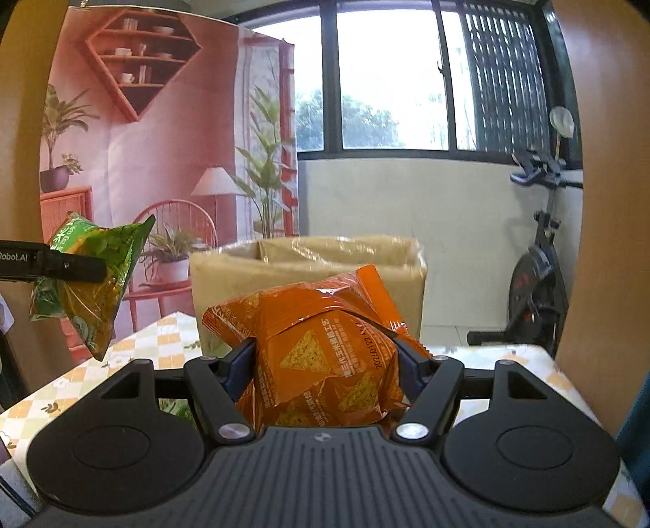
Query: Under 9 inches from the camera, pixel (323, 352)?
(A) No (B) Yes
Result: (B) Yes
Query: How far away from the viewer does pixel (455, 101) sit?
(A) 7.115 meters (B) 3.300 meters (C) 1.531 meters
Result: (C) 1.531 meters
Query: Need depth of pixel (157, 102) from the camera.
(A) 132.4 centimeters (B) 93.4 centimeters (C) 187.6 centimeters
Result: (B) 93.4 centimeters
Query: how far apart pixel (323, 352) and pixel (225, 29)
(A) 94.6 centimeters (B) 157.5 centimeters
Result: (B) 157.5 centimeters
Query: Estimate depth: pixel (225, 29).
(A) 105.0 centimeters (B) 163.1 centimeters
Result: (A) 105.0 centimeters
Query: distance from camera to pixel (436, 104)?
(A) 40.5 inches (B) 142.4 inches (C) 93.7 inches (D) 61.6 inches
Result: (D) 61.6 inches
